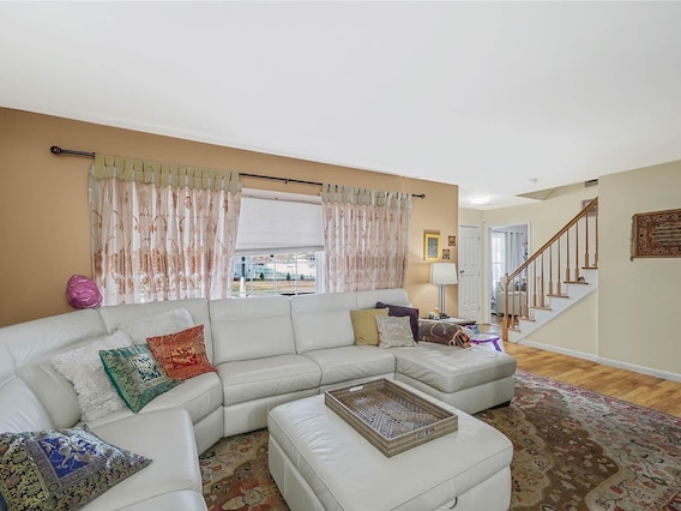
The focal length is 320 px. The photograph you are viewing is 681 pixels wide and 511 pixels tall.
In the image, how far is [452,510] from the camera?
142 cm

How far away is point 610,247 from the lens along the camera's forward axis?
414 cm

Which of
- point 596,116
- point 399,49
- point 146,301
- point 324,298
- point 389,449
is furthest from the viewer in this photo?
point 324,298

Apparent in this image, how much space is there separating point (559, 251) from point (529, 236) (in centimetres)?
116

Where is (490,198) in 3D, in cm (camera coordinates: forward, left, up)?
(562, -264, 100)

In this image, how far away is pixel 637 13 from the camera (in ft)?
4.78

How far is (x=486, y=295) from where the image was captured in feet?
21.8

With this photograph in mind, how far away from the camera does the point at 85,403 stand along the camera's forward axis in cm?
179

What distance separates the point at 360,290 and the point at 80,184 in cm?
291

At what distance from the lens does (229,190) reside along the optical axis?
10.8 feet

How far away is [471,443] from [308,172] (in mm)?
3058

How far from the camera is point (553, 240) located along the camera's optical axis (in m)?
4.97

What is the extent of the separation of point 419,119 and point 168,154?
231 centimetres

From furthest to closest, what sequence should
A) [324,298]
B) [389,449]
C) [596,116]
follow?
1. [324,298]
2. [596,116]
3. [389,449]

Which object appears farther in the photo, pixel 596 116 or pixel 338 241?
pixel 338 241

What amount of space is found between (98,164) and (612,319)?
594 cm

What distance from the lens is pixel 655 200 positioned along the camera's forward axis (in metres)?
3.77

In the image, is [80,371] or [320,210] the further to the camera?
[320,210]

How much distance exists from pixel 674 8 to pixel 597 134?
5.32ft

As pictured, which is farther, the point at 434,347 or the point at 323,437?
the point at 434,347

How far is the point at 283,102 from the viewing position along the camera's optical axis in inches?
92.7

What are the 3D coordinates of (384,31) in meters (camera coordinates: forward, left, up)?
(1.61, -0.22, 1.12)

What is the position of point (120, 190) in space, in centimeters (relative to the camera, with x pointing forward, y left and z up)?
(286, 192, 57)
